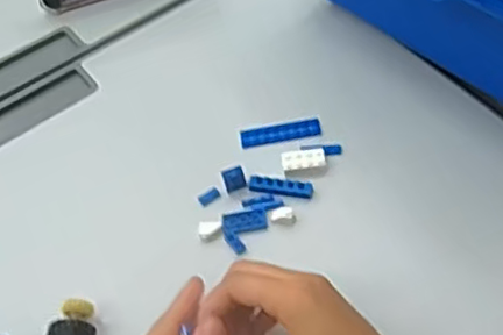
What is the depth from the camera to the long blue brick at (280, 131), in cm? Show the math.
Edges: (239, 140), (321, 126)
Real size parallel to the image plane ≈ 6.6 cm
Size in the image = √((321 - 239)² + (140 - 126)²) = 83 px
Focal length ≈ 720 px
Depth = focal length × real size / size in the image = 720 × 6.6 / 83 = 57.3 cm
